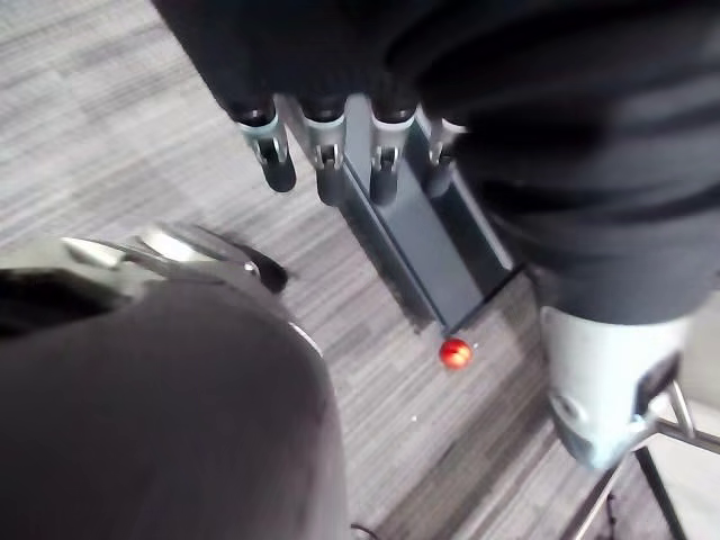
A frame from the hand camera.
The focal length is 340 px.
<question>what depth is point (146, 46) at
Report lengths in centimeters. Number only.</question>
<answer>52.2</answer>
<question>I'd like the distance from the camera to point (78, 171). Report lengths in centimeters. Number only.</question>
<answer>49.3</answer>
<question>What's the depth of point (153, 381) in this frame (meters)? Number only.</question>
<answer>0.122</answer>
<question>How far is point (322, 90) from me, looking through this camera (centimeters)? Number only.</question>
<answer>8.2</answer>
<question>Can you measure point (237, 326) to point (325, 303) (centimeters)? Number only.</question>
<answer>46.7</answer>
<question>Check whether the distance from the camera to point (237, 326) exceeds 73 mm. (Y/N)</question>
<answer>Y</answer>
